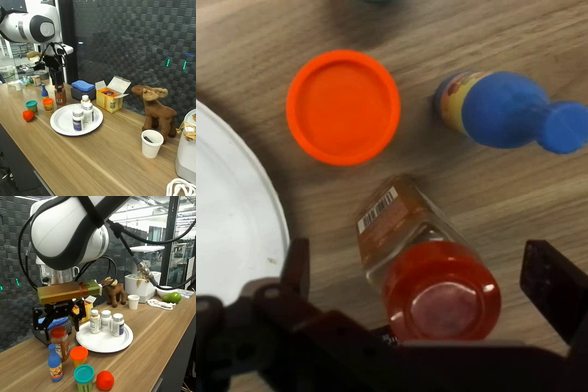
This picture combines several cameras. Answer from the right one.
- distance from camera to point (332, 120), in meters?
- Approximately 0.181 m
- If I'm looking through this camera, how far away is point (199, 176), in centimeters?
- Approximately 22.5 cm
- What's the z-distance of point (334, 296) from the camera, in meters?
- Approximately 0.266 m
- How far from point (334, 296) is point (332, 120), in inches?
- Approximately 5.3 in
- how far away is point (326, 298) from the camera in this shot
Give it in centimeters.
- Approximately 26.5 cm
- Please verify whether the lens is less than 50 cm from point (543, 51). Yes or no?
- Yes
